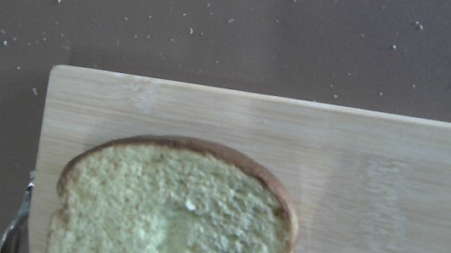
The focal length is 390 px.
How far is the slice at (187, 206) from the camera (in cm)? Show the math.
Physical size ≈ 9.9 cm
Opposite edges: (60, 206), (291, 206)
Size in the image = 291 - 60 = 231 px
Depth = focal length * physical size / size in the image = 390 * 9.9 / 231 = 16.7 cm
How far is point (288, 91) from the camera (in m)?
0.185
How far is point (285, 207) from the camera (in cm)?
15.1
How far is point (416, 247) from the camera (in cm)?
15.7
